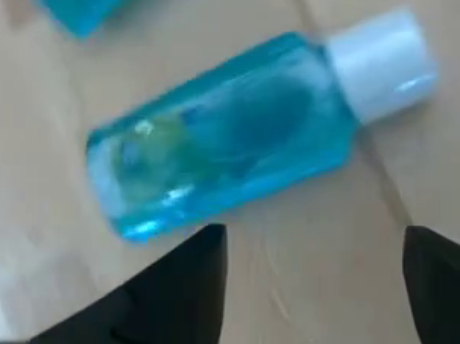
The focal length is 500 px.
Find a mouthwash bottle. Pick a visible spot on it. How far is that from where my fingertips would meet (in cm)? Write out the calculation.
Where the fingertips would meet: pixel (316, 246), depth ≈ 10.9 cm
Mouthwash bottle: pixel (249, 129), depth ≈ 11.6 cm
Ahead = object depth - fingertip depth = 11.6 - 10.9 = 0.7 cm
Right of the fingertips ≈ -1.5 cm
Down from the fingertips ≈ -2.6 cm
Straight-line distance = √(ahead² + right² + down²) = √(0.7² + (-1.5)² + (-2.6)²) = 3.1 cm
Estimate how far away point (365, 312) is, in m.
0.13
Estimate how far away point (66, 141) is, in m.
0.15
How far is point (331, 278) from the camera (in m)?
0.13
